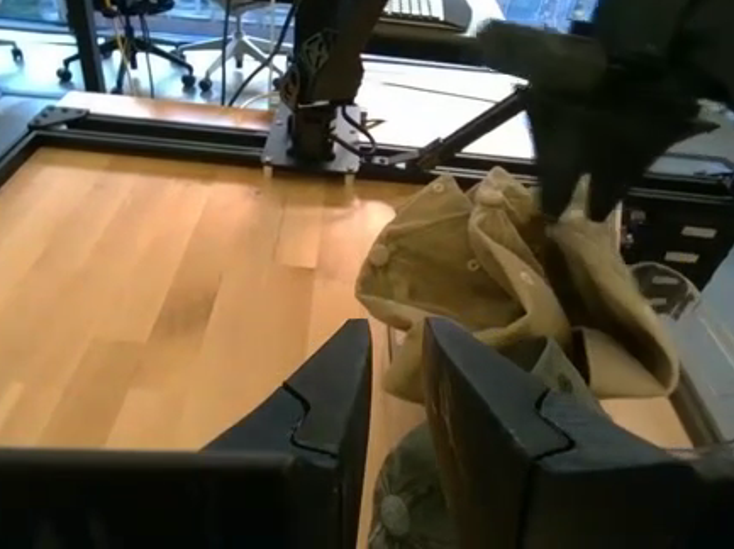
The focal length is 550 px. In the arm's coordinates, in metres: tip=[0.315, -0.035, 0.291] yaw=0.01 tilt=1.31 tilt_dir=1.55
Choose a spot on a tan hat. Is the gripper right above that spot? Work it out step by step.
Tan hat: at (514, 285)
Going straight down, the gripper lands: below the picture
Gap right in the picture ≈ 0.101 m
Gap up in the picture ≈ 0.153 m
Picture right, in the arm's axes = (cos(yaw), sin(yaw)) = (cos(0.01), sin(0.01)) = (1.000, 0.010)
Picture up, in the arm's axes = (-sin(yaw), cos(yaw)) = (-0.010, 1.000)
Move = gap right × picture right + gap up × picture up = 0.101 × (1.000, 0.010) + 0.153 × (-0.010, 1.000) = (0.099, 0.154) m
Target = tip + move = (0.315, -0.035) + (0.099, 0.154) = (0.414, 0.119) m
Length of the move = √(0.099² + 0.154²) = 0.183 m
Lined up (within 0.02 m)? 0.183 ≥ 0.02, so no
